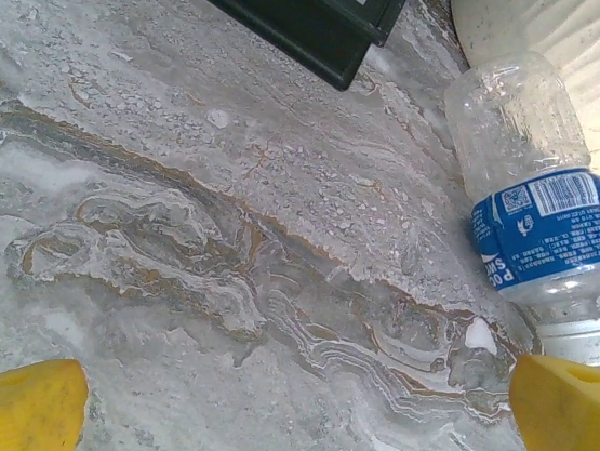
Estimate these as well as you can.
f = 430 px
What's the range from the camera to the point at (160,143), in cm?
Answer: 19.3
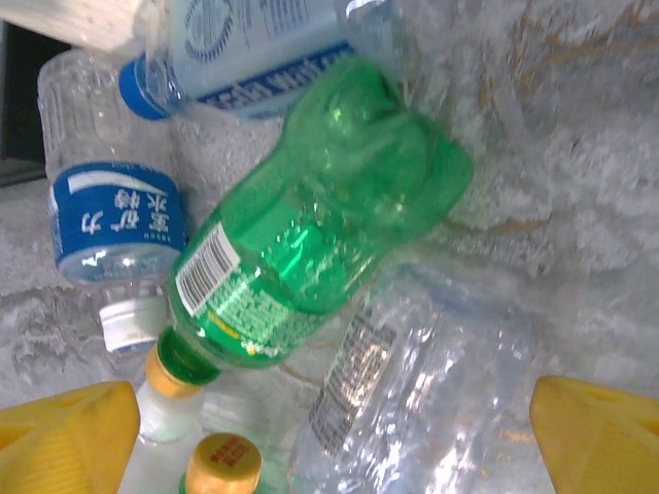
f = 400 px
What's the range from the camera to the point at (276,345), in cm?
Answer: 14.4
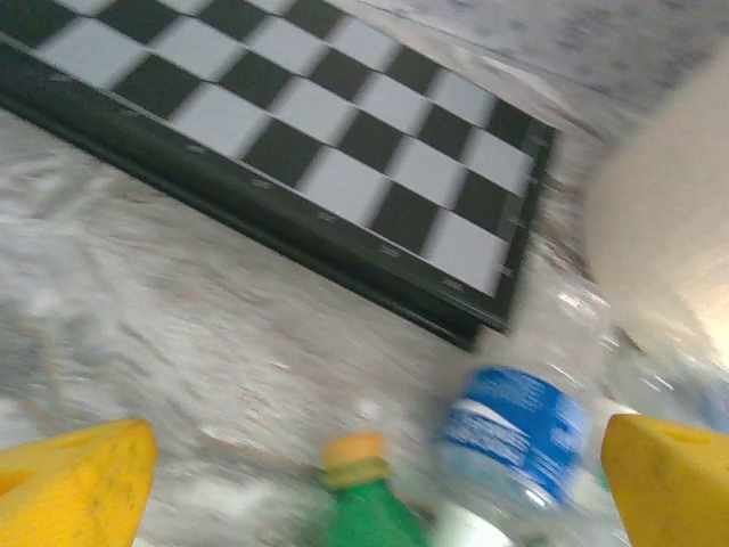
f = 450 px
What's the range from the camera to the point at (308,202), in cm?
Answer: 24.5
